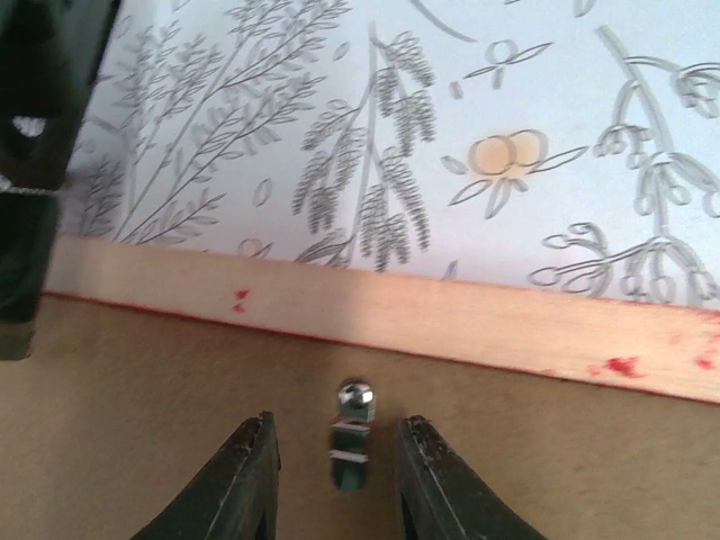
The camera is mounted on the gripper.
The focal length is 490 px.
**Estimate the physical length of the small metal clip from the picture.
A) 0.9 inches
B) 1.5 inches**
A

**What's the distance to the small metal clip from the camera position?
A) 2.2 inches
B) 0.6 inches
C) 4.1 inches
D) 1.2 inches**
C

